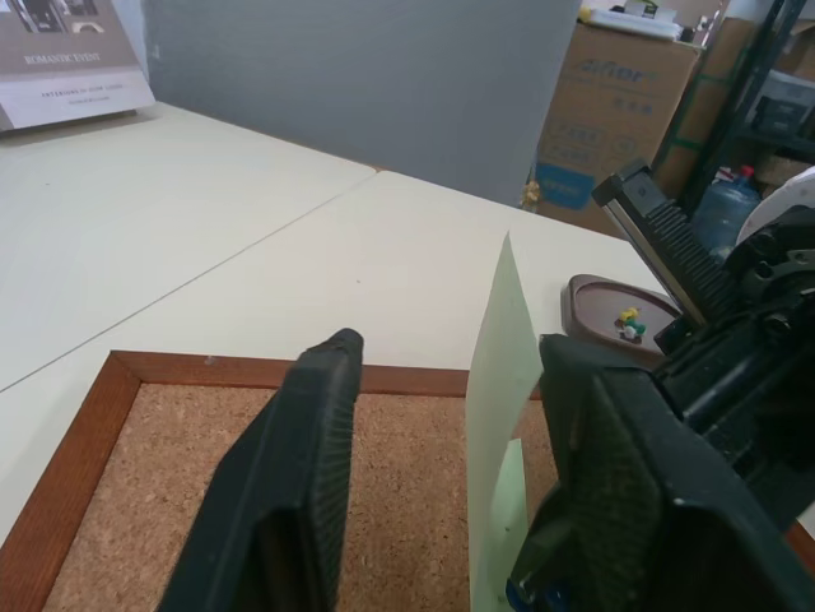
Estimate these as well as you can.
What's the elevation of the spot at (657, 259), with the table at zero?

roughly 4.8 in

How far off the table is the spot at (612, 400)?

roughly 4.9 in

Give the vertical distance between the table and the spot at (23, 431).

roughly 0.0 in

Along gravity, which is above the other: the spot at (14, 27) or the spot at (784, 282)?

the spot at (784, 282)

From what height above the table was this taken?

roughly 6.7 in

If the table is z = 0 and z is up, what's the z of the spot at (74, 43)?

roughly 2.8 in

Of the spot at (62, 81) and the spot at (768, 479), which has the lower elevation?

the spot at (62, 81)

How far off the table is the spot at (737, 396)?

roughly 4.6 in

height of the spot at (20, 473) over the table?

roughly 0.0 in

